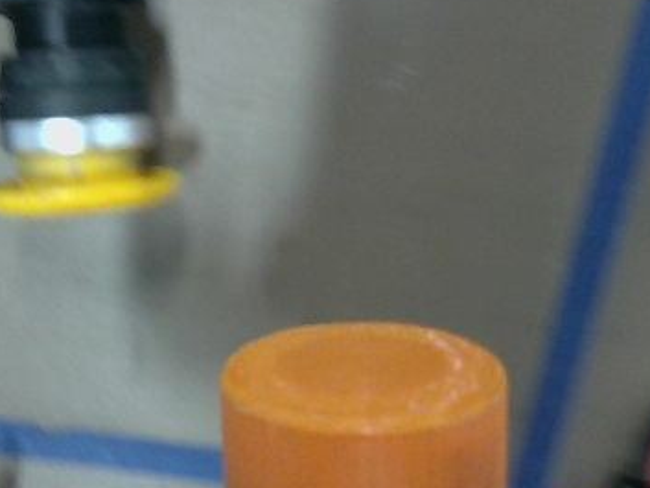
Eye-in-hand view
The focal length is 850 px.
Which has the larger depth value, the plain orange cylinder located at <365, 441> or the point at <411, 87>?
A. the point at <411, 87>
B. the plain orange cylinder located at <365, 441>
A. the point at <411, 87>
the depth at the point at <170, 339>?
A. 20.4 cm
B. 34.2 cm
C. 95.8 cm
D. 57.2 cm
A. 20.4 cm
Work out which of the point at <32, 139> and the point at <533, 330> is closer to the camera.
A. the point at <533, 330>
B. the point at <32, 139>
B. the point at <32, 139>
